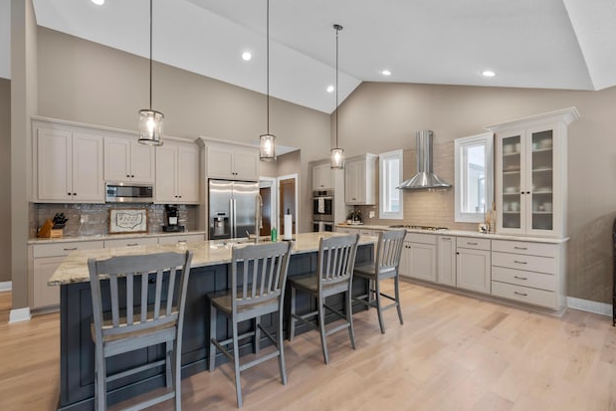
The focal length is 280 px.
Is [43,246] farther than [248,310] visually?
Yes

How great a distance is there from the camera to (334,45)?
4264 millimetres

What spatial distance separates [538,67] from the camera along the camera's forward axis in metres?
3.29

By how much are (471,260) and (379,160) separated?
2665mm

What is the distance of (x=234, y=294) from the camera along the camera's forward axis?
1.87 m

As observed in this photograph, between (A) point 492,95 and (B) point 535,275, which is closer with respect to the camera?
(B) point 535,275

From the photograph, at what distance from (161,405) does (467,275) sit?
155 inches

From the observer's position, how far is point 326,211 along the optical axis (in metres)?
6.31

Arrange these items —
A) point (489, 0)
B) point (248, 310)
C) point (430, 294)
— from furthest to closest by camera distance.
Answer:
point (430, 294) → point (489, 0) → point (248, 310)

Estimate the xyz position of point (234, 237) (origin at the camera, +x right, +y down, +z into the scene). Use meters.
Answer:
(-1.27, 0.55, 4.90)

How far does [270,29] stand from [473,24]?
105 inches

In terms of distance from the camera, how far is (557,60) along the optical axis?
304 centimetres

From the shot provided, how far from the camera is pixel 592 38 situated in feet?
8.33

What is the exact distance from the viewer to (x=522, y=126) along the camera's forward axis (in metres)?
3.72

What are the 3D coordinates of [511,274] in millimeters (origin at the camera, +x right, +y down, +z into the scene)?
(2614, 885, 3668)

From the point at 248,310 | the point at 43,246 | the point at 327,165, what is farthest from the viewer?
the point at 327,165

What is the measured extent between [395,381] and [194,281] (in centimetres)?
173

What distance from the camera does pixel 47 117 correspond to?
3695 mm

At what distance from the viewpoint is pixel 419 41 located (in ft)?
11.3

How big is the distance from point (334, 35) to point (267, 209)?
4441 millimetres

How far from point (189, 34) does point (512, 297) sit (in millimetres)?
5857

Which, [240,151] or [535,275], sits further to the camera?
[240,151]

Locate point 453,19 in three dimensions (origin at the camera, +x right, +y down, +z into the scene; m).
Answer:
(1.42, -1.83, 2.81)
